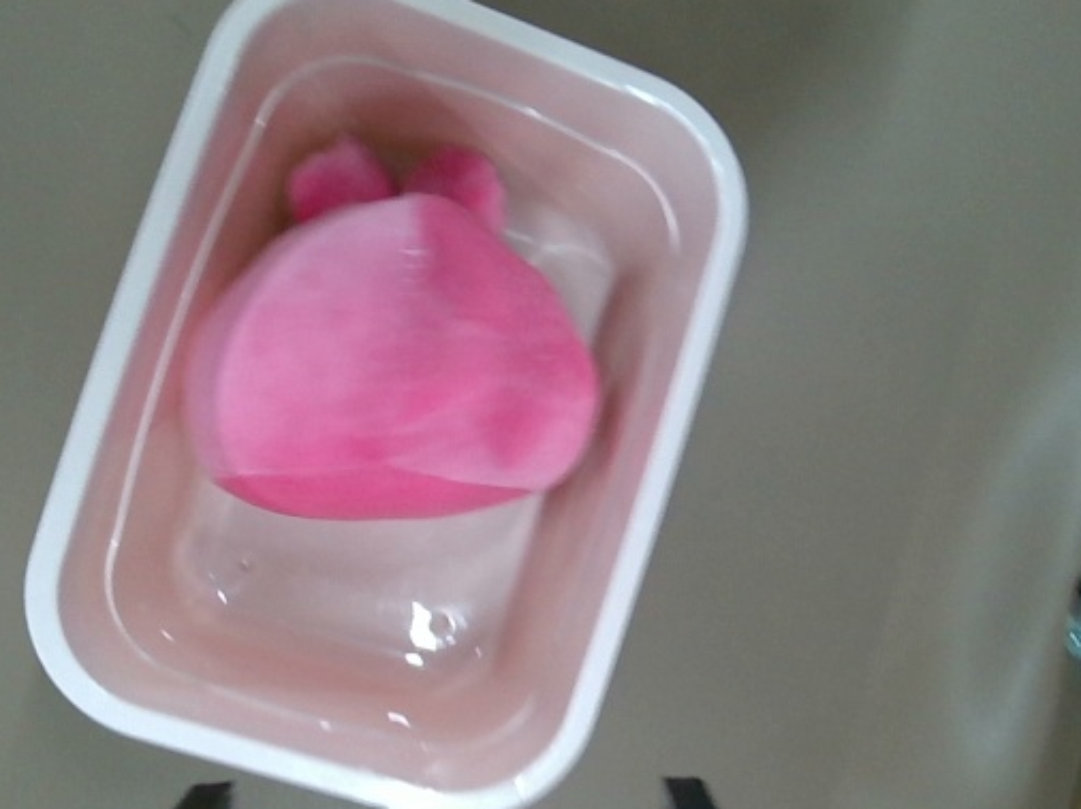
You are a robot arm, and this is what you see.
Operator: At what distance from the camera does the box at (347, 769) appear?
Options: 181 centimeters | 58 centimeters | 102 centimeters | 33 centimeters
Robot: 33 centimeters
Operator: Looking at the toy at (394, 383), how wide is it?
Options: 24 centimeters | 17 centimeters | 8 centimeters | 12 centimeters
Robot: 17 centimeters
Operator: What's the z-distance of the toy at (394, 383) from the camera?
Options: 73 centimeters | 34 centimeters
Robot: 34 centimeters
